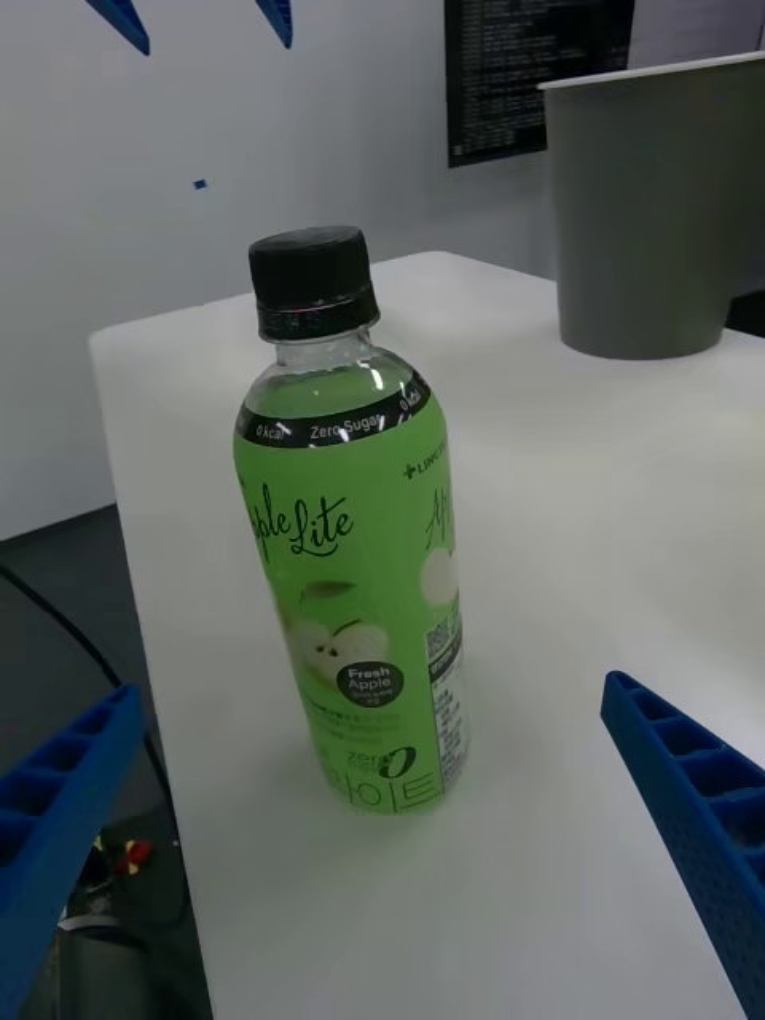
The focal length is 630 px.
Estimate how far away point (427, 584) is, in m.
0.186
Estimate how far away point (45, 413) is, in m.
1.743
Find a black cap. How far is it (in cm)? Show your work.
Pixel: (317, 281)
Opposite edges: (256, 294), (369, 273)
Span in pixels = √((369 − 256)² + (294 − 273)²) = 115 px
Physical span ≈ 2.8 cm
Depth = focal length × physical span ÷ span in pixels = 630 × 2.8 ÷ 115 = 15.3 cm
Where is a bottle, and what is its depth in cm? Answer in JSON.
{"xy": [343, 472], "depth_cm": 15.8}
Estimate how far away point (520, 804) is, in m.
0.241
